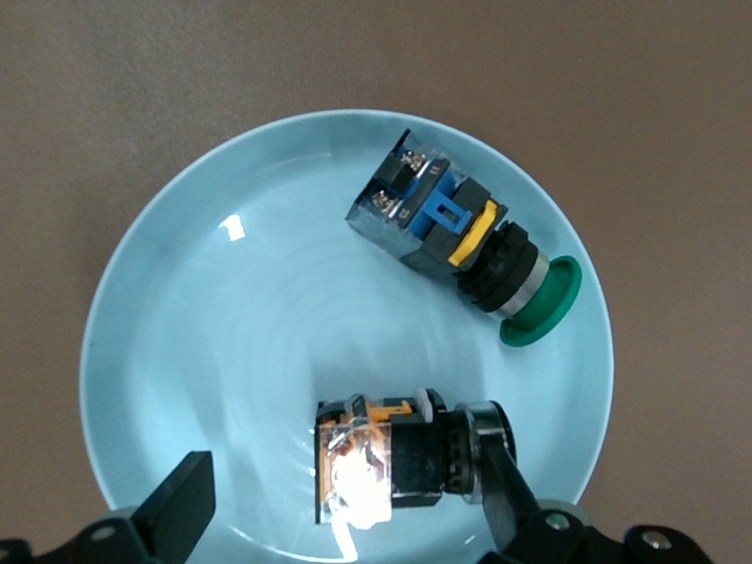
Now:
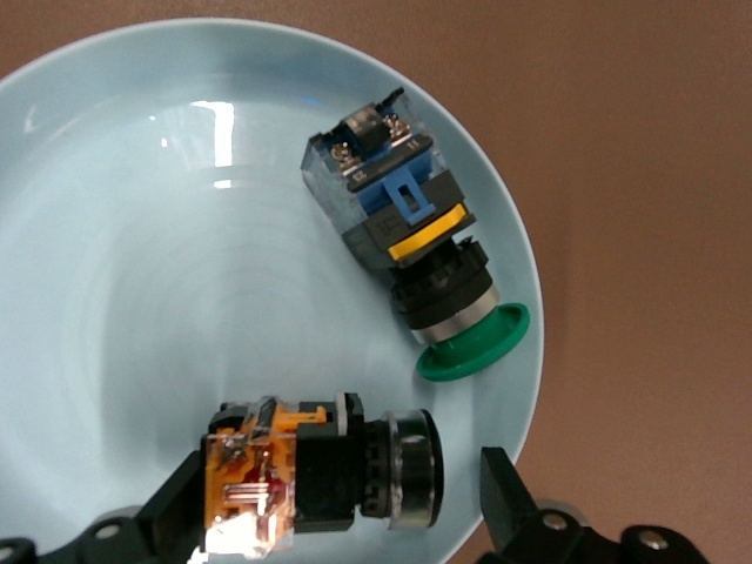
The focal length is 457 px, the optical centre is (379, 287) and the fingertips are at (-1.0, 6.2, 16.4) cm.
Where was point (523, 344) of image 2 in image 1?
[582, 289]
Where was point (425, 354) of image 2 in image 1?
[503, 326]
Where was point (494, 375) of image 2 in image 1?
[567, 321]
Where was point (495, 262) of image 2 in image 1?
[533, 230]
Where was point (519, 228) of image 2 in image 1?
[542, 194]
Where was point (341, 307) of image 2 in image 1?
[420, 315]
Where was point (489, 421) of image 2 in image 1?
[577, 359]
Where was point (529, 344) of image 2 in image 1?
[587, 287]
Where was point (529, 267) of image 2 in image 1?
[563, 223]
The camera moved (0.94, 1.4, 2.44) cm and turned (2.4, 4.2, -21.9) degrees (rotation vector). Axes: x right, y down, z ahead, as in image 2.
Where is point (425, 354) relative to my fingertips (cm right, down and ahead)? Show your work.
In image 1: (503, 326)
Lens distortion: small
With the camera's turn undone = (503, 326) rotated by (-2.4, -4.2, 21.9) degrees = (442, 381)
Parallax in y = 381 - 354 = 27 px
Pixels from centre = 381 - 287 = 94 px
Depth = (focal length × move down - pixels from centre × move ahead) / parallax = (457 × 1.4 - 94 × 2.44) / 27 = (639.8 - 229.36) / 27 = 410.44 / 27 = 15.2 cm
Right of the camera = (x - centre x) × depth / focal length = (425 - 379) × 15.2 / 457 = 1.5 cm
Down from the camera = (y - centre y) × depth / focal length = (354 - 287) × 15.2 / 457 = 2.2 cm
From the fingertips = (right, down, depth) - fingertips = (1.5, 2.2, 15.2) - (-1.0, 6.2, 16.4) = (2.5, -4.0, -1.2) cm
Between the fingers? no
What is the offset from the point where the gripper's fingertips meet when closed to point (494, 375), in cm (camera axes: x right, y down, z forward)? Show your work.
In image 1: (567, 321)
Lens distortion: small
With the camera's turn undone = (567, 321) rotated by (-2.4, -4.2, 21.9) degrees = (502, 399)
Parallax in y = 399 - 375 = 24 px
Pixels from centre = 399 - 287 = 112 px
Depth = (focal length × move down - pixels from centre × move ahead) / parallax = (457 × 1.4 - 112 × 2.44) / 24 = (639.8 - 273.28) / 24 = 366.52 / 24 = 15.3 cm
Right of the camera = (x - centre x) × depth / focal length = (494 - 379) × 15.3 / 457 = 3.9 cm
Down from the camera = (y - centre y) × depth / focal length = (375 - 287) × 15.3 / 457 = 2.9 cm
From the fingertips = (right, down, depth) - fingertips = (3.9, 2.9, 15.3) - (-1.0, 6.2, 16.4) = (4.9, -3.3, -1.1) cm
Between the fingers? no
